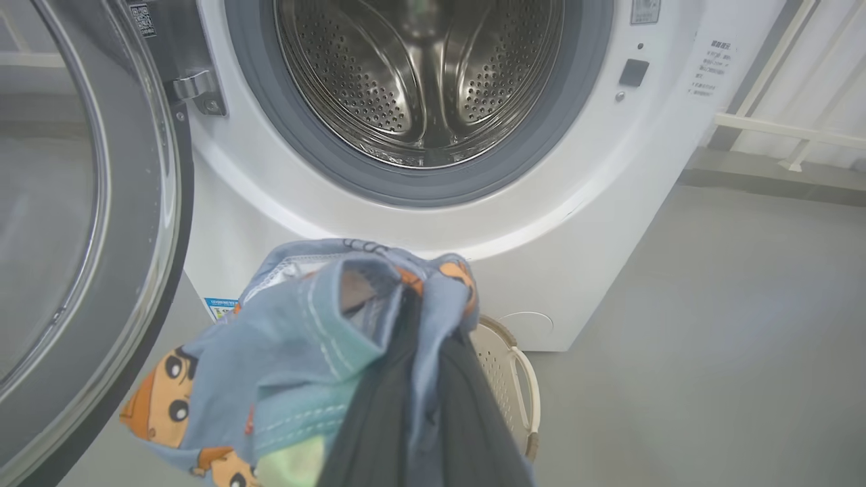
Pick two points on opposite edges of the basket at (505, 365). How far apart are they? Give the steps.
Actual size ≈ 15.6 cm
Endpoints: (484, 316), (538, 438)
Size in the image = √((538 - 484)² + (438 - 316)²) = 133 px
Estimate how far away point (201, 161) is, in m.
0.321
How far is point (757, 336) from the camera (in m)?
0.658
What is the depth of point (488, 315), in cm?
49.2
